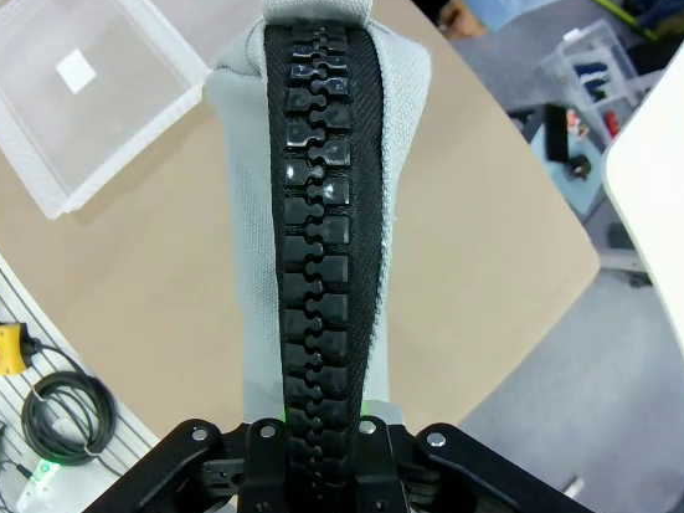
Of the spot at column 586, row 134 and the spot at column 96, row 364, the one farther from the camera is the spot at column 586, row 134.
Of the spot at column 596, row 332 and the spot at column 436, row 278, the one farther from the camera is the spot at column 596, row 332.
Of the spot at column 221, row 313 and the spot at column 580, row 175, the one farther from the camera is the spot at column 580, row 175.
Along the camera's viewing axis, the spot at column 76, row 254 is 45.7 cm out.
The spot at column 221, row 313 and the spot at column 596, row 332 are 165.7 cm apart.
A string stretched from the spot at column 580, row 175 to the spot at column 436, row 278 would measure 82.1 cm.
